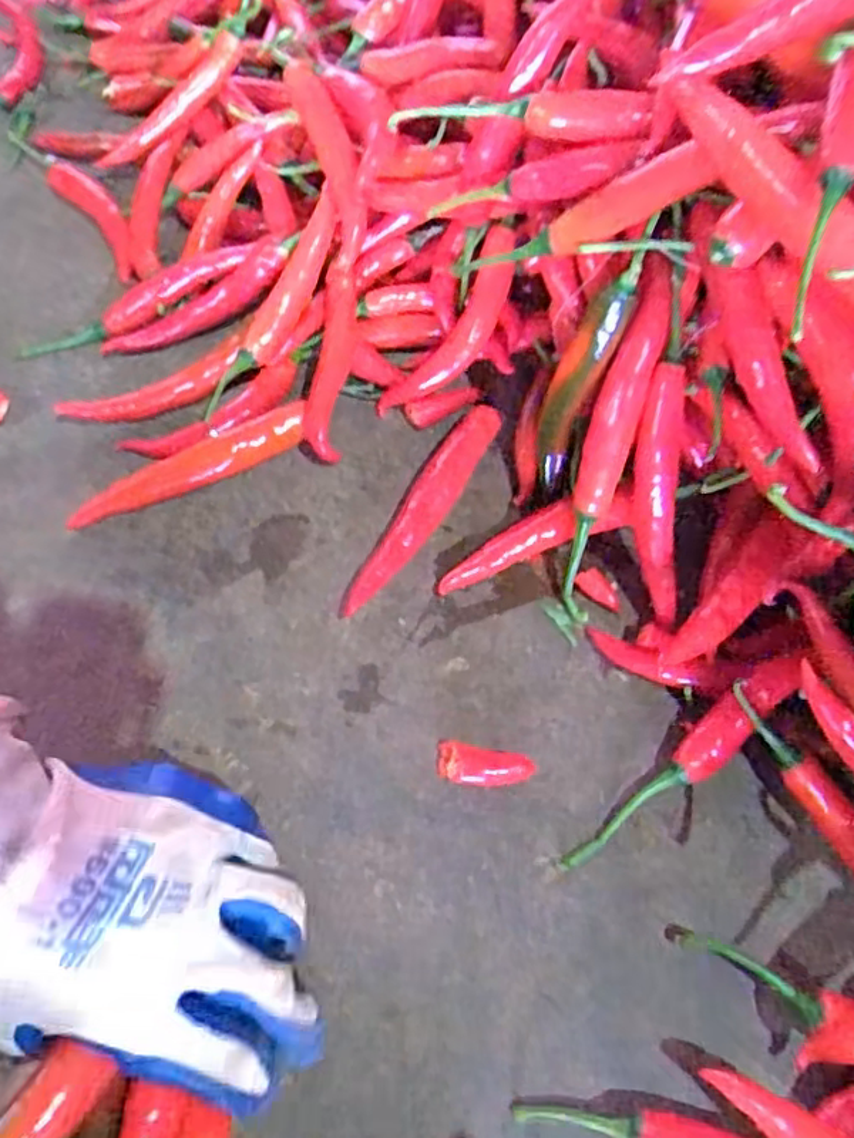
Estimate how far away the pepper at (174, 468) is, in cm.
43.1
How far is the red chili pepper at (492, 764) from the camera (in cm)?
35.3
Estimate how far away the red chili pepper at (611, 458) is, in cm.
37.4
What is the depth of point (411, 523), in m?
0.410
